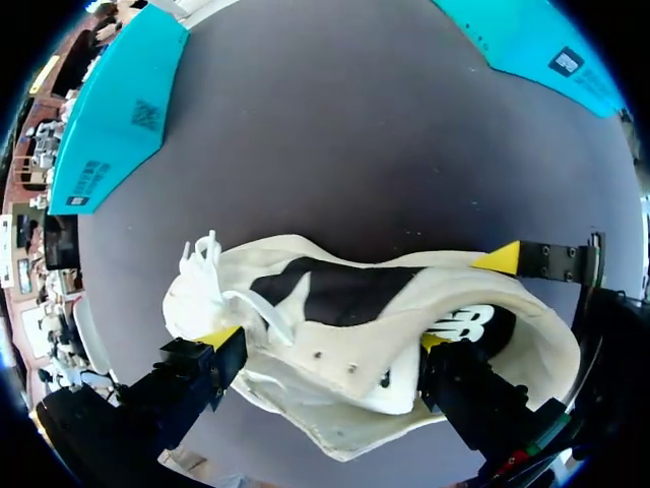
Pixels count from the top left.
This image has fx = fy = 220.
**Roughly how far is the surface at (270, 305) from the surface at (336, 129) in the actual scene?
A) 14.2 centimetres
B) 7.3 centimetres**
A)

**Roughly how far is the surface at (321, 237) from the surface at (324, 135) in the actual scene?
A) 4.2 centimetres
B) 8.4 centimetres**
B)

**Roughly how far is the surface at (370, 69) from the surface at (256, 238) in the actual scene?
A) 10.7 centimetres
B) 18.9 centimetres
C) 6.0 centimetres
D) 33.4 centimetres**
B)

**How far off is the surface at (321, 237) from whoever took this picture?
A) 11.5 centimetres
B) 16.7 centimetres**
B)

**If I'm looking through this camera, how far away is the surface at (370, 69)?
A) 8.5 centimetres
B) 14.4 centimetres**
B)

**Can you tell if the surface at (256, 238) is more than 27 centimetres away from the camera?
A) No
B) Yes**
A)

